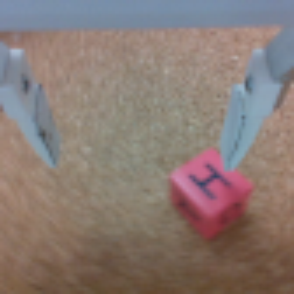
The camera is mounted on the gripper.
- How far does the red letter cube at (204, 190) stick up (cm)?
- 3.7 cm
